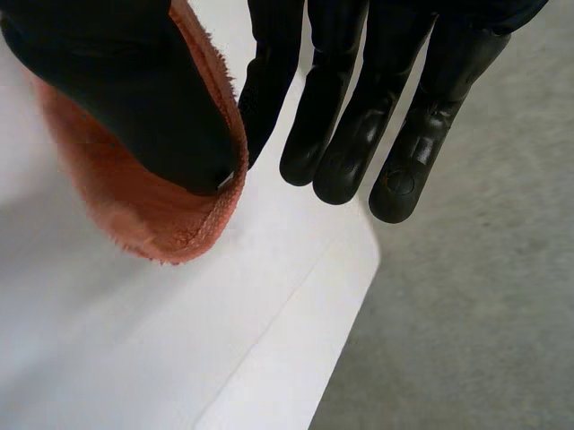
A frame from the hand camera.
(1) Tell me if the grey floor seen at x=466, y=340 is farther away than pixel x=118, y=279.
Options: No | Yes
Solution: Yes
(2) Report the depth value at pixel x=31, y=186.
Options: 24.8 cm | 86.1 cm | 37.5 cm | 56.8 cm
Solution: 24.8 cm
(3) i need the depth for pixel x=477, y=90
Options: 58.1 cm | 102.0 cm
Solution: 58.1 cm
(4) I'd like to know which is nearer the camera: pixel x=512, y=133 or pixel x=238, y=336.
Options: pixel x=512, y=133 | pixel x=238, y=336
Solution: pixel x=238, y=336
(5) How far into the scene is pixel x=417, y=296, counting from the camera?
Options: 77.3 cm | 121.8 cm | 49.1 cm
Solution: 77.3 cm
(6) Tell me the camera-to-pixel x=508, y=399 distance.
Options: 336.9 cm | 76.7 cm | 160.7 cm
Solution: 76.7 cm
